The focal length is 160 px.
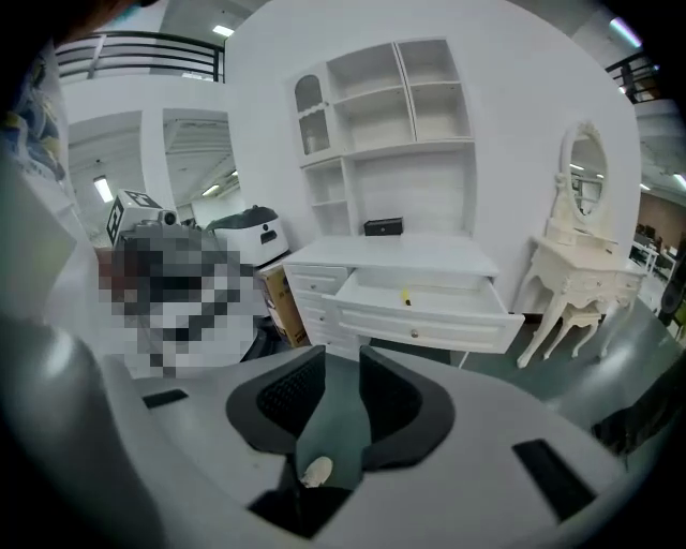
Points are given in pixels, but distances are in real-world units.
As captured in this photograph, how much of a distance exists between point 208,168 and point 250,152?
3.320 meters

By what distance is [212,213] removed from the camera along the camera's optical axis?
4584mm

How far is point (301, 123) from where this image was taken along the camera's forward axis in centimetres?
75.7

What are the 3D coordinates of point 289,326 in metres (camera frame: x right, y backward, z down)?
(-0.399, -1.096, 0.397)

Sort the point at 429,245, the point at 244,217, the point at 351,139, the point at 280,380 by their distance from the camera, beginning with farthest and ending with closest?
the point at 244,217, the point at 351,139, the point at 429,245, the point at 280,380

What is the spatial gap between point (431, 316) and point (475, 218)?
0.651 m

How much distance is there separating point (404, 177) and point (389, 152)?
0.186 m

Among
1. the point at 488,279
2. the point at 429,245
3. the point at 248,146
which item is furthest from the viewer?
the point at 248,146

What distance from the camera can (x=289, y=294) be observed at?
102.9cm

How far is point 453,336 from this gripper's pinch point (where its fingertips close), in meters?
0.440

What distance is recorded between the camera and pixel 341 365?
107.3 centimetres

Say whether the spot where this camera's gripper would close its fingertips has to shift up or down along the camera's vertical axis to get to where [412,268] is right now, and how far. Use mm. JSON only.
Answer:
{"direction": "up", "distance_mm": 63}

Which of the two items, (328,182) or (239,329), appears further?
(328,182)

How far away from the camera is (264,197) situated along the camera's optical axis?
4.736 feet

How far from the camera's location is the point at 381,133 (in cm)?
81.1

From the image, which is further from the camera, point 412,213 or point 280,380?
point 412,213

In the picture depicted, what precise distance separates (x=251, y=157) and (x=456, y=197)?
1.813m

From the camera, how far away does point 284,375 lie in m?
0.066

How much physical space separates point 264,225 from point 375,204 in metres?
0.822

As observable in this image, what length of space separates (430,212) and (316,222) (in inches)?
29.43

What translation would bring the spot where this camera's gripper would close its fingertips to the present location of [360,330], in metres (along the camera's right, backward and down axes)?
(0.057, -0.405, 0.142)

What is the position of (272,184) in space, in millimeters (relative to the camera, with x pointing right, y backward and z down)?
(-678, -1333, -809)

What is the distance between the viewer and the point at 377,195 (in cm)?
101.6

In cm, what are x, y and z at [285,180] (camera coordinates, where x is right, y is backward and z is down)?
(-52.2, -125.7, -79.3)

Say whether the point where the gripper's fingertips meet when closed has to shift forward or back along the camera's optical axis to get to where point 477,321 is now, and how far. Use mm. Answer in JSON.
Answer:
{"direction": "forward", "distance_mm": 232}

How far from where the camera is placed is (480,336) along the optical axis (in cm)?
35.2
